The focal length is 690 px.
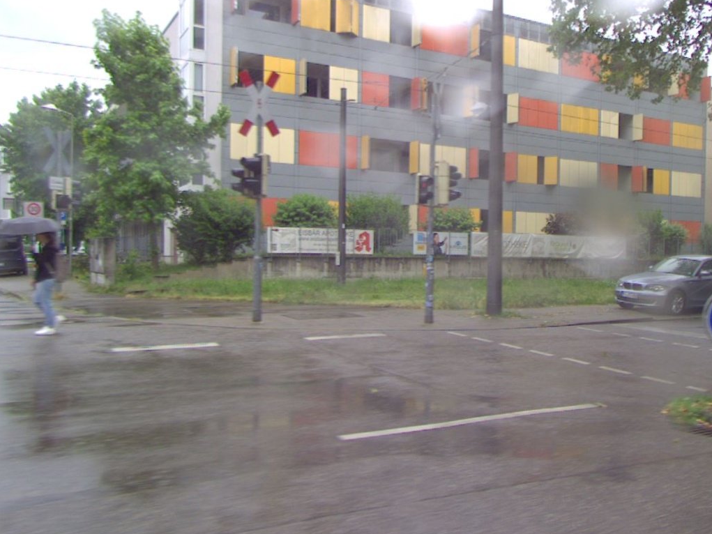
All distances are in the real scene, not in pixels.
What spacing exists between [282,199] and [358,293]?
7.15 meters

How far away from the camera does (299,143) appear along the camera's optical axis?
2879 cm

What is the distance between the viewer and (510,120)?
3364cm

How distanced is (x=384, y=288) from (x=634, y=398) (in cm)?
1449

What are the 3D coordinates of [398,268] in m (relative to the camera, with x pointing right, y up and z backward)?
(1.61, -0.04, -25.66)

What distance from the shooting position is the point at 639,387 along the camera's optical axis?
287 inches

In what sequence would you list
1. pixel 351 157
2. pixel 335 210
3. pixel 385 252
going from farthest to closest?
1. pixel 351 157
2. pixel 335 210
3. pixel 385 252

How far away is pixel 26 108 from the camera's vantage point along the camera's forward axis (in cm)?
3967

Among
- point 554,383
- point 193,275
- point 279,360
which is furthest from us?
point 193,275

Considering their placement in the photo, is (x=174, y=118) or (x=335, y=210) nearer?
(x=174, y=118)

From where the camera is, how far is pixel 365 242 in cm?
2492

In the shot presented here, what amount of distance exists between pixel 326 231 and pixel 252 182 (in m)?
10.5

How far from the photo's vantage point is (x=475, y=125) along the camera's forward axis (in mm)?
32721

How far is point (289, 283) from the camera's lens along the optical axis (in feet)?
71.4

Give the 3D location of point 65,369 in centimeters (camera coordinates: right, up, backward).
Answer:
(-467, -159, -1149)

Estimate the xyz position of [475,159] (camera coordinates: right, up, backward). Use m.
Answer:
(5.66, 4.88, -32.14)

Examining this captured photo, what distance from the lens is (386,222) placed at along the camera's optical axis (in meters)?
27.0

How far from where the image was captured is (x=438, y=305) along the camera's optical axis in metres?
16.2

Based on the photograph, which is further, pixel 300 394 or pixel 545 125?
pixel 545 125

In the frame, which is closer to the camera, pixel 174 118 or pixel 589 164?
pixel 174 118

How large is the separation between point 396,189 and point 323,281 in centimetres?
979

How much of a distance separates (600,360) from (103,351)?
6.48 m

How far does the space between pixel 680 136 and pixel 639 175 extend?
4.66 meters
